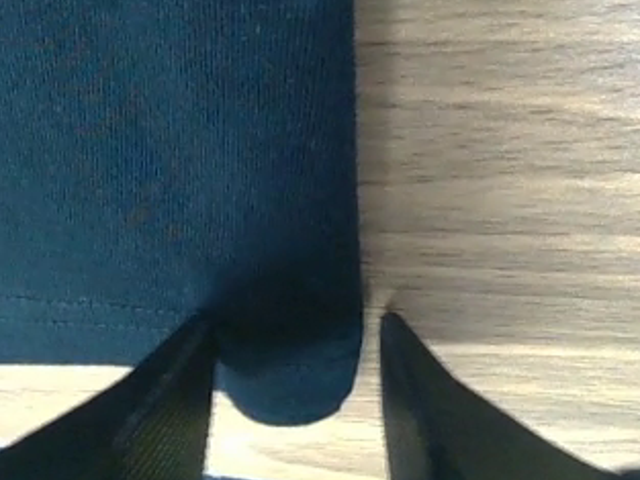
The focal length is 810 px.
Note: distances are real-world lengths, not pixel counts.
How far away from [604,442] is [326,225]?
0.08 m

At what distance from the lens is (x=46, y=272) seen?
148 mm

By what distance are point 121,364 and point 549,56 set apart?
0.10 m

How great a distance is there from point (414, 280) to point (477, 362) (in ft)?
0.08

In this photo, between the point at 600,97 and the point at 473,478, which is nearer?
the point at 473,478

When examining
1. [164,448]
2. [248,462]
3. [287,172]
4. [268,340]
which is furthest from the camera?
[248,462]

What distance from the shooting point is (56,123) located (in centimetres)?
12.2

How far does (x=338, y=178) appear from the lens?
0.12 metres

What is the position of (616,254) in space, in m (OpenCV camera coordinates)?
(0.046, 0.002, 0.125)

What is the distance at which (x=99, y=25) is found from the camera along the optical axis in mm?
108

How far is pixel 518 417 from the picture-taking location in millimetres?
161

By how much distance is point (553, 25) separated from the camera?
0.325ft

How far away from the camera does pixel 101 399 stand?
10.5cm

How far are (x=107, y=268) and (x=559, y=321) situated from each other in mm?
80

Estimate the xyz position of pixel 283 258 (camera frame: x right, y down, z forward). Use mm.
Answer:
(-6, 3, 133)

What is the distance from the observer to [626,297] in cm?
13.1

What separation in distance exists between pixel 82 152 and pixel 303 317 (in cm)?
4.7

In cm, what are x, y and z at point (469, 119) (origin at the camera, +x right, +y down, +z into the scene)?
(2.1, -1.7, 11.2)

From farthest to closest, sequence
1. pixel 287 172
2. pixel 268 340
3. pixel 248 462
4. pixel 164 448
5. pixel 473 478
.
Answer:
pixel 248 462 → pixel 268 340 → pixel 287 172 → pixel 164 448 → pixel 473 478

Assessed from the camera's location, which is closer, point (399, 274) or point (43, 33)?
point (43, 33)

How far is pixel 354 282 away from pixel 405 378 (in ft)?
0.09

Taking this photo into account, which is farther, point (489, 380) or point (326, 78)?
point (489, 380)

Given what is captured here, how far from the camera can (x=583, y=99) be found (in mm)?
106
